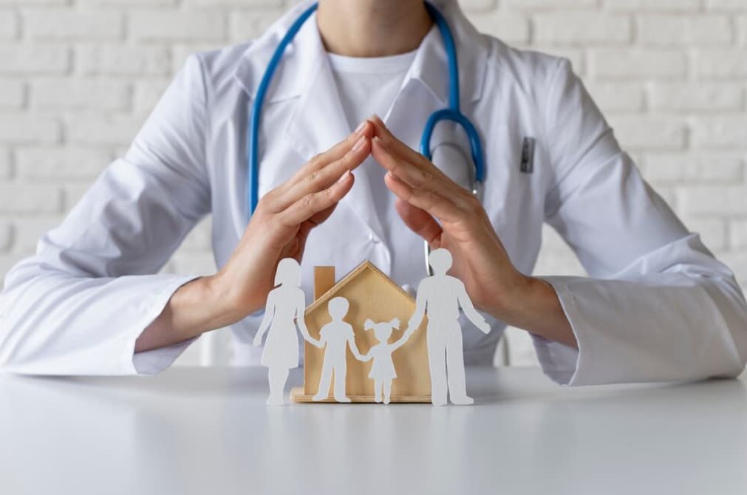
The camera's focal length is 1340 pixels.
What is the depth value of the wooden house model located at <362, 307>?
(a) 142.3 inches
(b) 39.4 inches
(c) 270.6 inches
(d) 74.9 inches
b
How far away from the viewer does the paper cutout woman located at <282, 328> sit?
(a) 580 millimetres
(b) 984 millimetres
b
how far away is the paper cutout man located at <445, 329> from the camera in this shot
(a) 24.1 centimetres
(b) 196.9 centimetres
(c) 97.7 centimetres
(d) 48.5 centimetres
c
